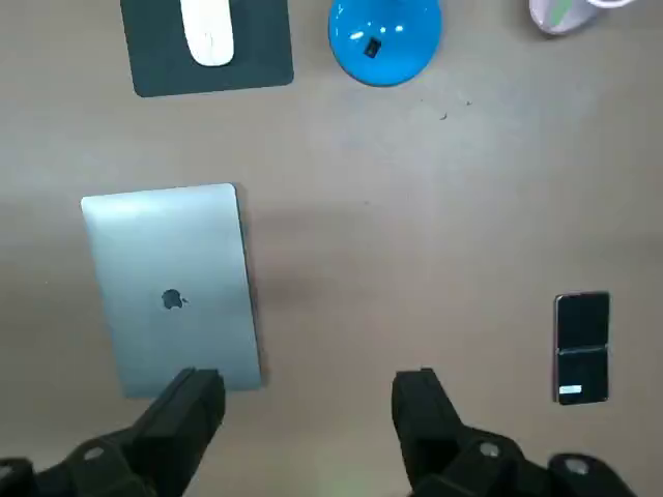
How far does the camera sit from the phone located at [581, 345]? -> I'd estimate 57.0 cm.
Checking: how far is the surface at [156, 377] from my camera right now? -> 58.8 cm, roughly.
Is the surface at [346, 217] less than 90 cm from the camera? Return a boolean. -> True
How far apart are the surface at [156, 377] and the surface at [512, 54] in real space, point to point? -> Close to 65.7 cm.
What's the depth to the surface at [464, 129]? -> That's 51.7 cm.
